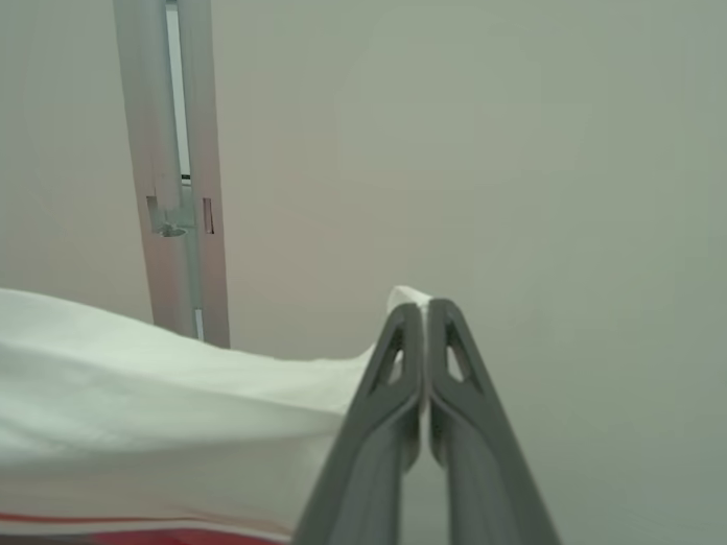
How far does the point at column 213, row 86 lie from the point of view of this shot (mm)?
Its depth is about 473 mm.
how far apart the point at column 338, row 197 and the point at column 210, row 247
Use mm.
Around 139 mm.
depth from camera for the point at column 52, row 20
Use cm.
I'd estimate 46.5 cm.
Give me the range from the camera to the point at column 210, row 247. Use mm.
Estimated at 521 mm.
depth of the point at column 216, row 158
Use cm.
I'd estimate 49.3 cm.
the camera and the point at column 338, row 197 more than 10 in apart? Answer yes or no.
Yes.
